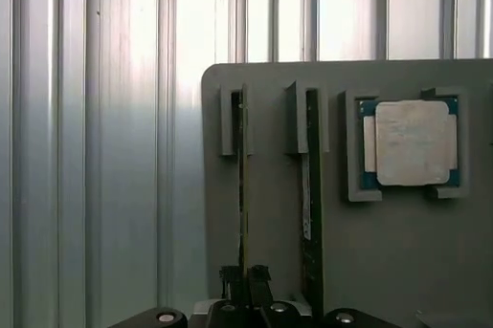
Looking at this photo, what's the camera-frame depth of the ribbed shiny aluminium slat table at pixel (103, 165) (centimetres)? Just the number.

20.7

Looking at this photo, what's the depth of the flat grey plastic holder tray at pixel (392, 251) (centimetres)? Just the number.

20.4

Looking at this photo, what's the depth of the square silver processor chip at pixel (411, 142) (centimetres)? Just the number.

19.0

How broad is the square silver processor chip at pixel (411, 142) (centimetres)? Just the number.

3.8

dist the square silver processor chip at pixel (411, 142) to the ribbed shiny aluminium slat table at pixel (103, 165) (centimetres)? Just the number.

16.2

